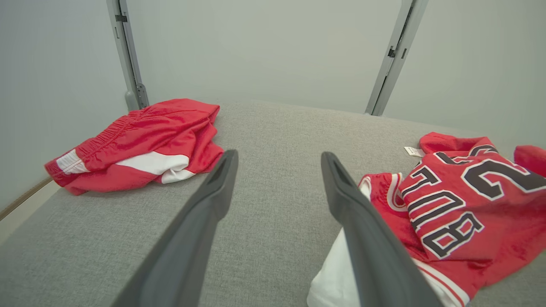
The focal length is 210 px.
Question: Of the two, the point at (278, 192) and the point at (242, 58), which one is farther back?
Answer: the point at (242, 58)

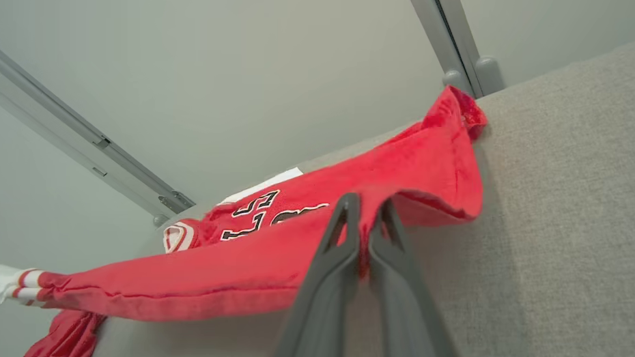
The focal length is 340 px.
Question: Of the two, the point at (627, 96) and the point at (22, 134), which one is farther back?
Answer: the point at (22, 134)

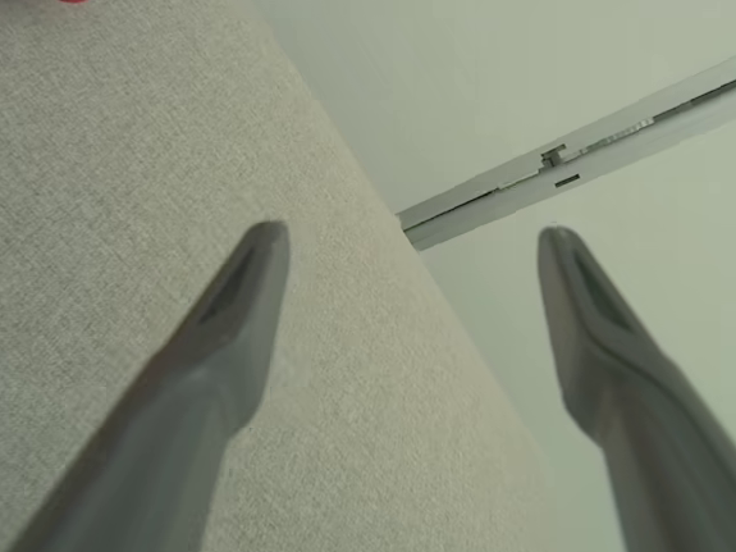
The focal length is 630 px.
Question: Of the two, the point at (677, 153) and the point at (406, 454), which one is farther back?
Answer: the point at (677, 153)

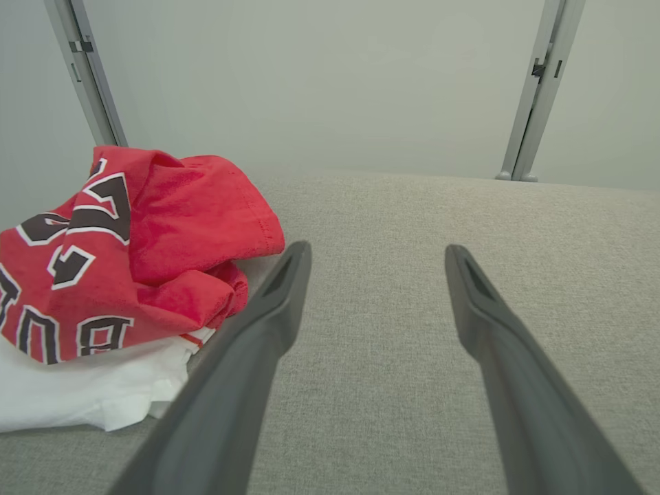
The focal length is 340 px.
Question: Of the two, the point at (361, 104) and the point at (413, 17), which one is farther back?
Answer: the point at (361, 104)

